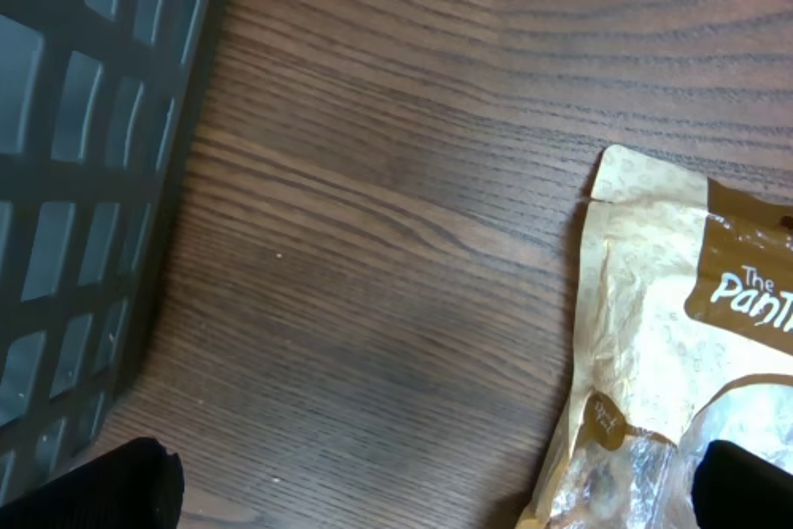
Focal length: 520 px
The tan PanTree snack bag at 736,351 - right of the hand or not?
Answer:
yes
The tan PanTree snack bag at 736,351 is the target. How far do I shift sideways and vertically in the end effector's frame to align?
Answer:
Shift 12.3 centimeters to the right and 3.7 centimeters down.
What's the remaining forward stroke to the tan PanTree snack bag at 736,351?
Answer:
The tan PanTree snack bag at 736,351: 9.7 centimeters.
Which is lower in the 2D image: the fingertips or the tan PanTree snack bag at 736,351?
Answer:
In the 2D image, the fingertips appear lower than the tan PanTree snack bag at 736,351.
